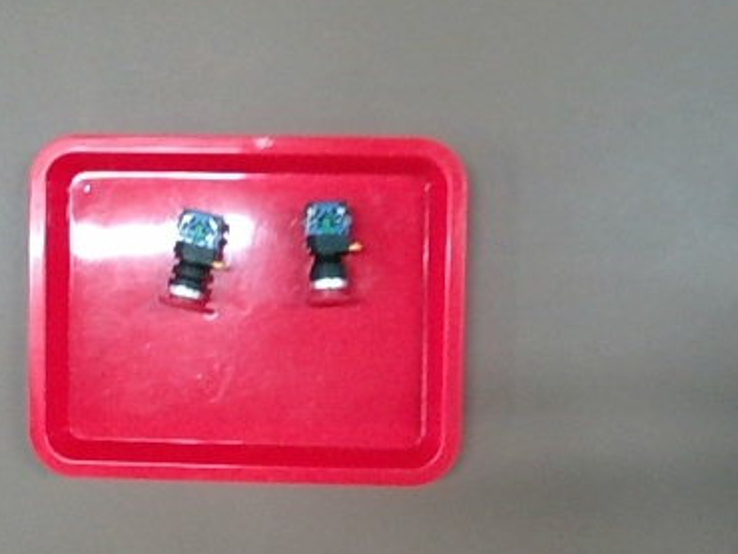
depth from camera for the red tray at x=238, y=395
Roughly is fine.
around 0.61 m
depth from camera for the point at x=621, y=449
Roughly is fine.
around 0.64 m
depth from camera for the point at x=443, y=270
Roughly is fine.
around 0.60 m
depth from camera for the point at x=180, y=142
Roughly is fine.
around 0.59 m
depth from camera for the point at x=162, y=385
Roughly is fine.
around 0.61 m
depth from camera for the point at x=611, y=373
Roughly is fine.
around 0.64 m
